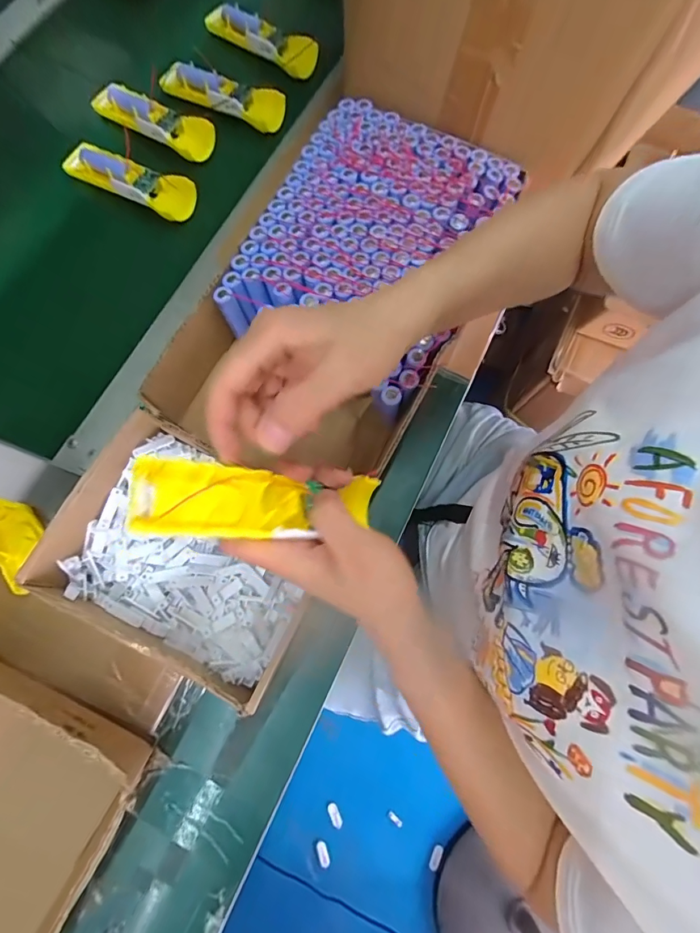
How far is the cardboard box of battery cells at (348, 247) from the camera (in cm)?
43.2
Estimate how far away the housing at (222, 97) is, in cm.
51.6
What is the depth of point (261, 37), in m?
0.526
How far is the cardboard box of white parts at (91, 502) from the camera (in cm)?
36.5
